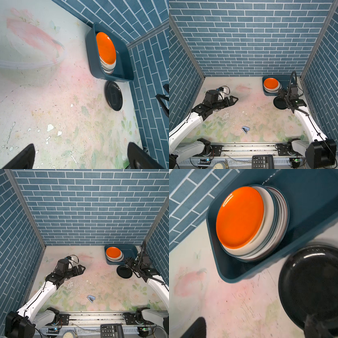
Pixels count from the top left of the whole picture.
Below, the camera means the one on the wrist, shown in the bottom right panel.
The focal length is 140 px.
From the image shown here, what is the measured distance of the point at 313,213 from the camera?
301 millimetres

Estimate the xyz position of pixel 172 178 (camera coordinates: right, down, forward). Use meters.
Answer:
(-0.240, -0.210, 0.392)

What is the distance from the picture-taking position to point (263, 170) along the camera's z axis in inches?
14.40

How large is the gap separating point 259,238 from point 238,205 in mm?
110

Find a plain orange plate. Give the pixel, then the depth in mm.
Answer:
[239, 216], 345 mm

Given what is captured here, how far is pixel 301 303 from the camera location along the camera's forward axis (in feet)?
0.898

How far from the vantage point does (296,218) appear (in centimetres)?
32.2

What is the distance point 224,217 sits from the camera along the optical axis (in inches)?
14.60

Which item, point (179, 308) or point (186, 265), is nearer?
point (179, 308)

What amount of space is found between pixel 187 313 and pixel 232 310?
0.615 ft

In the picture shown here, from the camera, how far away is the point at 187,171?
390 mm

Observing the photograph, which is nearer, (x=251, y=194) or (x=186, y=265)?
(x=251, y=194)

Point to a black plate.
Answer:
(325, 286)

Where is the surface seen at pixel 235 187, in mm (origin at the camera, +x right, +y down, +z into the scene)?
(-51, -179, 385)

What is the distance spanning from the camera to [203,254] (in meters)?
0.480

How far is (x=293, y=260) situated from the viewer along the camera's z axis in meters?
0.289

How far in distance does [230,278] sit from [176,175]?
330mm

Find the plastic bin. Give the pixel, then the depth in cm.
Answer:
[329,176], 29.8 cm

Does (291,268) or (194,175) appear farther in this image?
(194,175)

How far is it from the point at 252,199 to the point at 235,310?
10.44 inches
